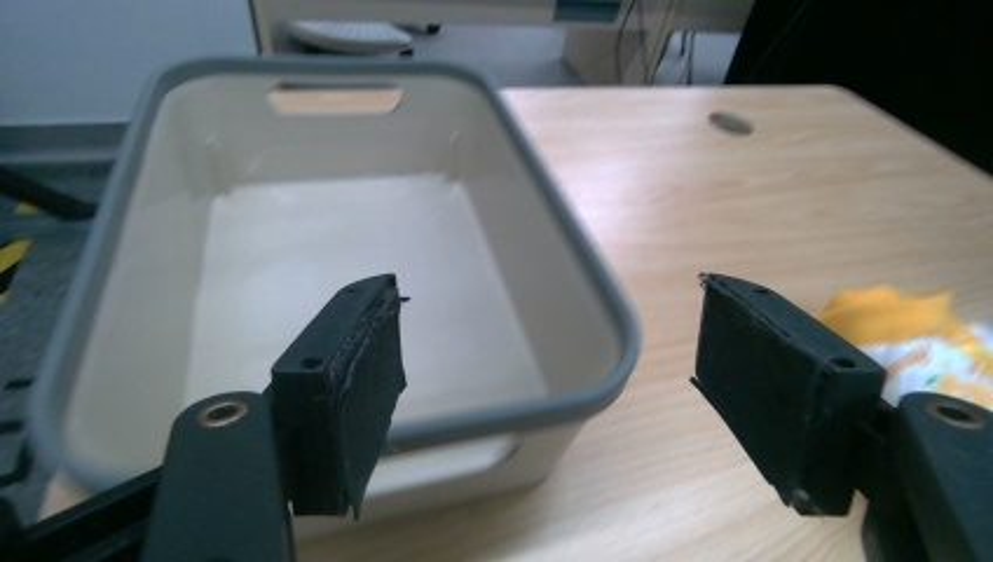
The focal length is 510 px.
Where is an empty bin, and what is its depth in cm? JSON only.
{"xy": [586, 270], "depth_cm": 22.0}
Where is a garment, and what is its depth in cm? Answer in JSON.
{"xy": [914, 333], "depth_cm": 24.9}
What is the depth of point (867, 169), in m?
0.515
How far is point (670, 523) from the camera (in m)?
0.234
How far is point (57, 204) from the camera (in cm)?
110.4
